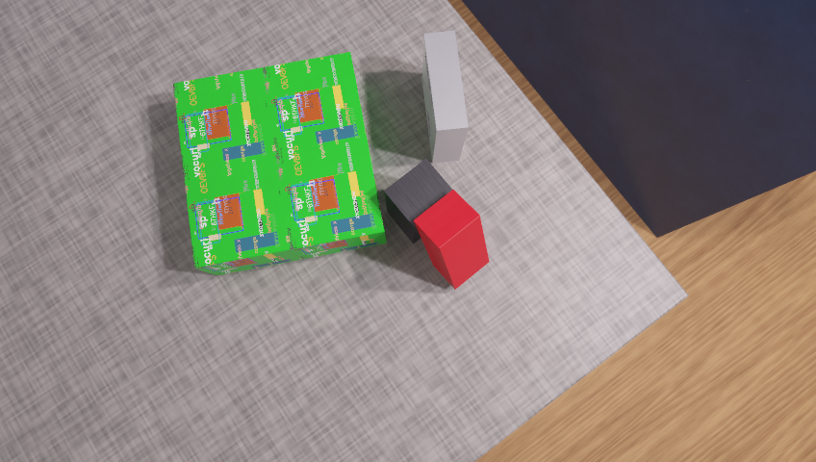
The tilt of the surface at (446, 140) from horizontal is 90°.
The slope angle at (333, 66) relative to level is 0°.
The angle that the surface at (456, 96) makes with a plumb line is 90°.
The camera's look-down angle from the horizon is 78°.
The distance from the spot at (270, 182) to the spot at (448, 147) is 17.8 centimeters.
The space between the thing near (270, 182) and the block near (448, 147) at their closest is 6.4 centimeters.
